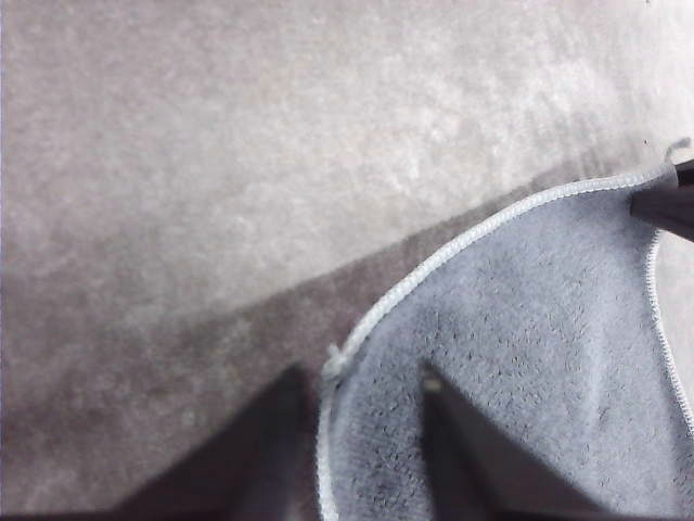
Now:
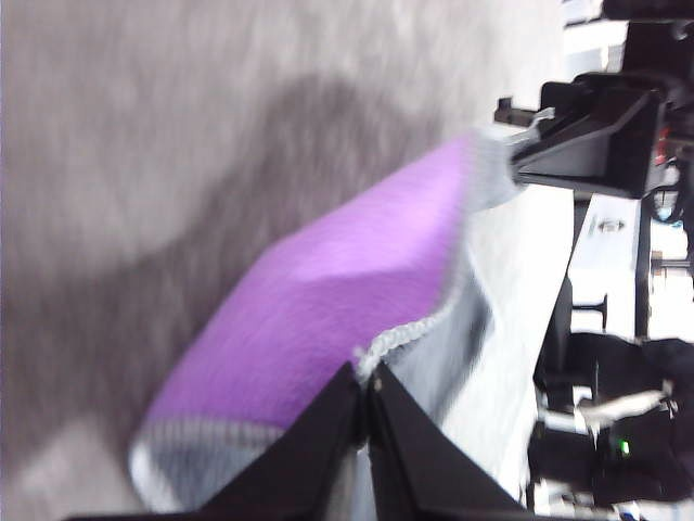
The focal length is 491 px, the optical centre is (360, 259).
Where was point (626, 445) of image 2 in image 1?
out of view
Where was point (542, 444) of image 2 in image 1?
out of view
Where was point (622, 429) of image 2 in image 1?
out of view
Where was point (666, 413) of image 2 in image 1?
out of view
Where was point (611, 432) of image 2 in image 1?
out of view
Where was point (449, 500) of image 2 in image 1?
on the gripper
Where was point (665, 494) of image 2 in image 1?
out of view
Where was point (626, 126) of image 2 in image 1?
out of view
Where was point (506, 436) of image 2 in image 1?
out of view
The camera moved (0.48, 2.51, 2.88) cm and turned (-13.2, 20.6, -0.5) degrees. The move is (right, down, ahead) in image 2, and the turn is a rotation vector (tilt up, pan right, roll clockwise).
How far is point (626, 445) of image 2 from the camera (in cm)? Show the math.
In image 1: out of view, so can't triangulate
Depth ≈ 48.5 cm
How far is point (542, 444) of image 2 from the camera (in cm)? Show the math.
In image 1: out of view, so can't triangulate
Depth ≈ 53.2 cm
